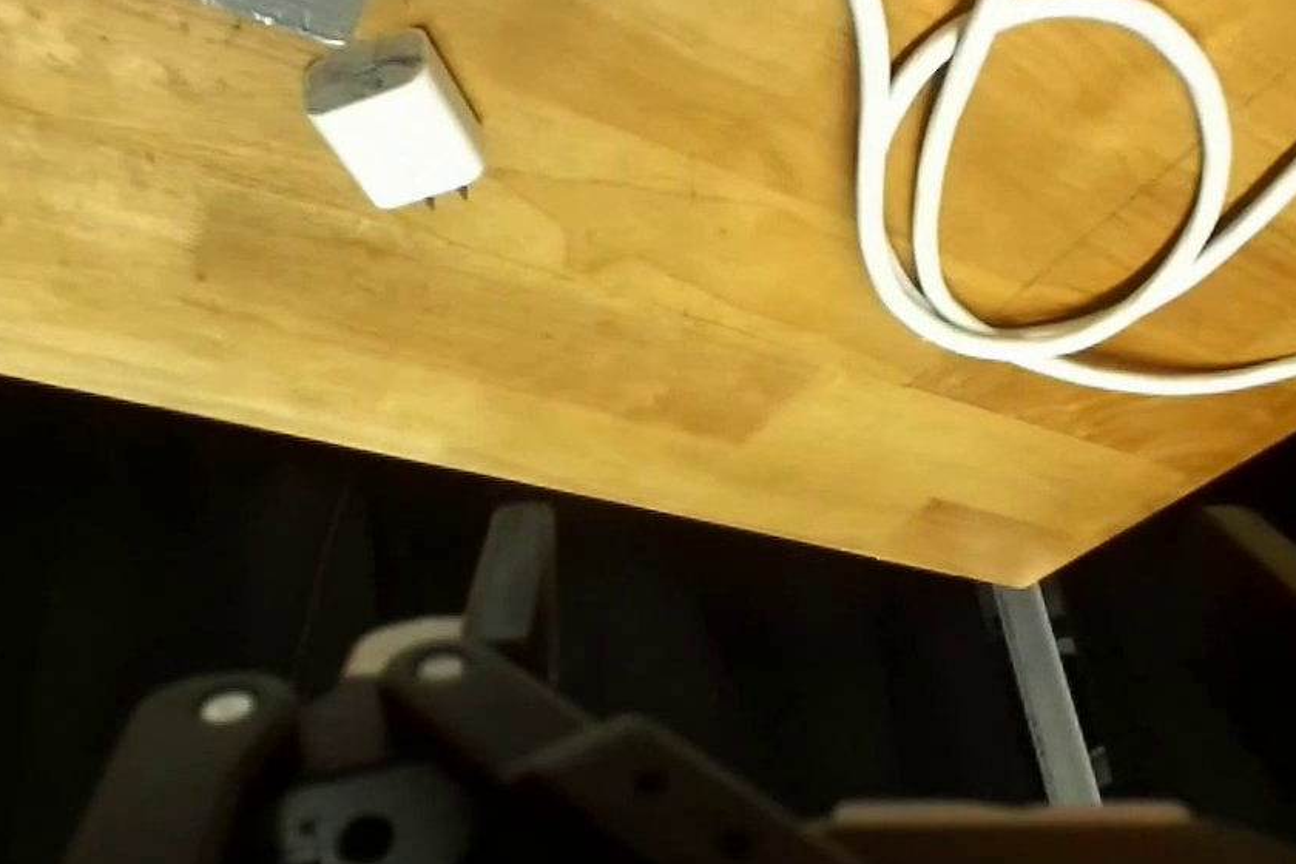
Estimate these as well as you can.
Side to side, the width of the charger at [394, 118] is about 4.4 cm.
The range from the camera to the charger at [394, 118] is 35.0 cm.
